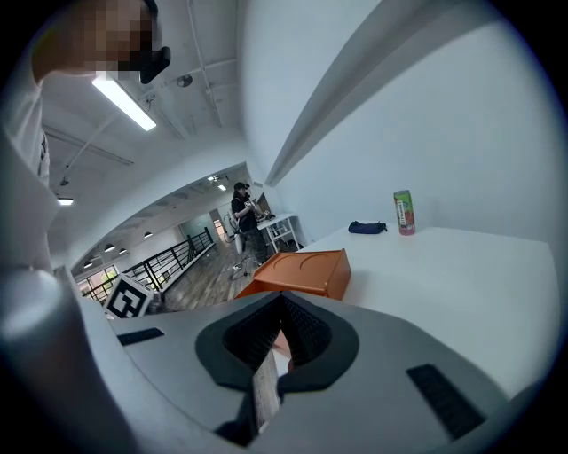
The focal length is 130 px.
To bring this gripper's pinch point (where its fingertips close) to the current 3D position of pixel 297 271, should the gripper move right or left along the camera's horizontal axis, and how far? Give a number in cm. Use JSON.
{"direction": "right", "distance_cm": 4.5}

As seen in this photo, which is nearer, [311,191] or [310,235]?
[311,191]

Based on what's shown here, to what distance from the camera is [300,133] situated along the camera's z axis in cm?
100.9

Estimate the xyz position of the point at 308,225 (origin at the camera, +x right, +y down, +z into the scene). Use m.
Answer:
(0.362, -0.001, 1.902)

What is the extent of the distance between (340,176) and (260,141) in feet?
4.690

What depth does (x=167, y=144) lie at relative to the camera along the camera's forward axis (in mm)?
2315

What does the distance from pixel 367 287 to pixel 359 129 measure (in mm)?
750

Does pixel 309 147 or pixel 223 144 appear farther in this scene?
pixel 223 144

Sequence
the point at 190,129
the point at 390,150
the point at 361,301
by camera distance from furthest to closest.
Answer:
the point at 190,129 → the point at 390,150 → the point at 361,301

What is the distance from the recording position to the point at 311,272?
0.310 meters

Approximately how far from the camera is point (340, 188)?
0.951 m

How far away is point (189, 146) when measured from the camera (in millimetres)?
2471

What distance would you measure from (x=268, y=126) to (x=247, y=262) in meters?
2.694

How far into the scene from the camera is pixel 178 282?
10.412 ft

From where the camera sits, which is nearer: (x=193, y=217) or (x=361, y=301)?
(x=361, y=301)

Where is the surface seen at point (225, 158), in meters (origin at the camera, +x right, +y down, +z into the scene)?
(-1.288, -1.523, 2.714)

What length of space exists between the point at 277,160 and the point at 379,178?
1232mm

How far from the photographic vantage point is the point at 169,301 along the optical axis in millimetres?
2200

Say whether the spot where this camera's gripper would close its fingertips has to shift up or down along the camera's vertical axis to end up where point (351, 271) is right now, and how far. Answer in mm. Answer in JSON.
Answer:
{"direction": "down", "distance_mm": 76}

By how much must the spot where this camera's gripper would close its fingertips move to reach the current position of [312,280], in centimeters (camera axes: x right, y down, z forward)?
(7.2, 6.6, 17.0)

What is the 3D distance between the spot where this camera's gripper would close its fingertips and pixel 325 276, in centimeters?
20.1

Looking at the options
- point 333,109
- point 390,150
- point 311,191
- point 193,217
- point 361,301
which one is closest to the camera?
point 361,301

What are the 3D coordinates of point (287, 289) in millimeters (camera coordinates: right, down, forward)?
(12, 153, 303)

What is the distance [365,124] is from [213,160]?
3054 millimetres

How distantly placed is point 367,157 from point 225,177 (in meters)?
4.504

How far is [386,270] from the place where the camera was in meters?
0.291

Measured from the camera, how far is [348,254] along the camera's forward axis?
447 mm
